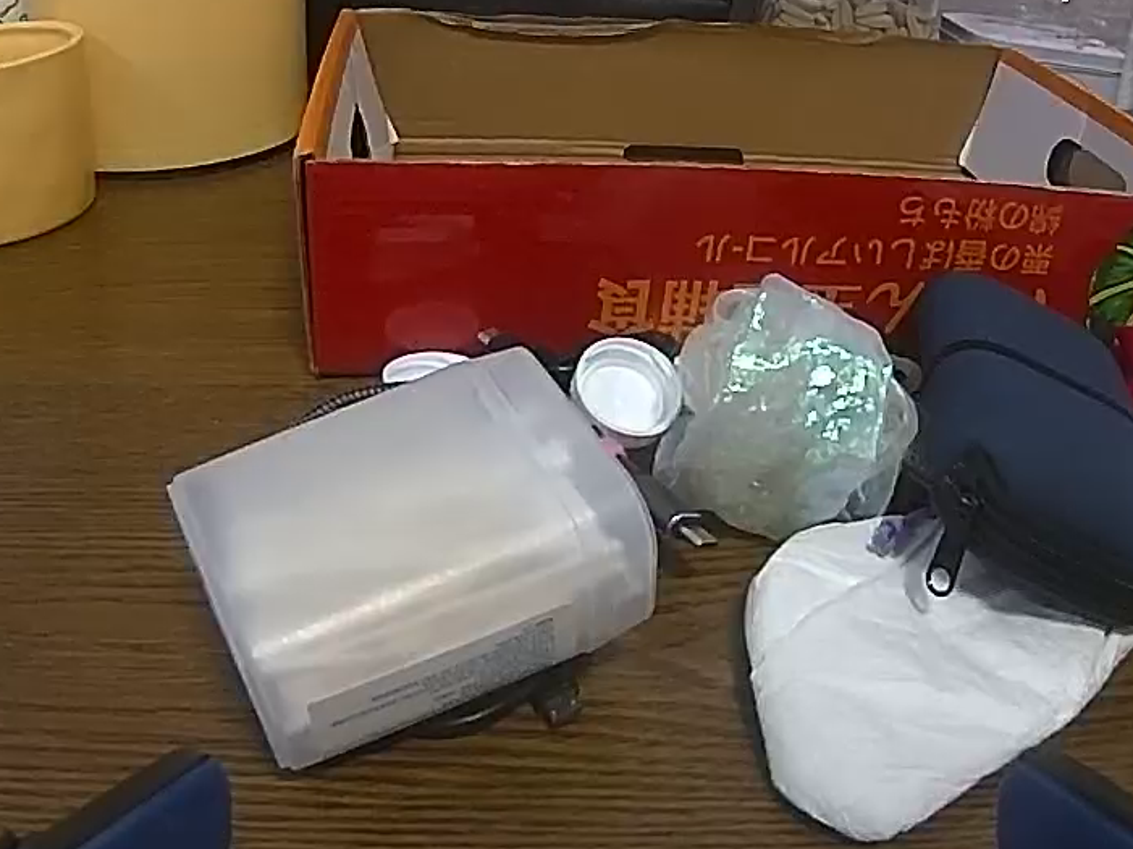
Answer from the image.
From the camera's view, relative to the translucent plastic case at 416,549, the navy zip pouch is on the right.
Answer: to be horizontally centred in the photo, the white cloth at 917,678 moves left.
Looking at the image, the translucent plastic case at 416,549 is positioned relative to the white cloth at 917,678 in this vertical direction: up.
